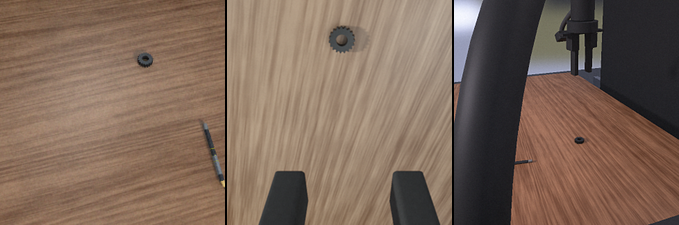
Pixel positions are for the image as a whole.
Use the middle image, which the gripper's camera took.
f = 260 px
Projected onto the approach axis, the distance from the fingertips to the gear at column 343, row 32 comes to two hundred fifteen millimetres.
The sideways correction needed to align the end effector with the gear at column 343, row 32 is five millimetres to the left.
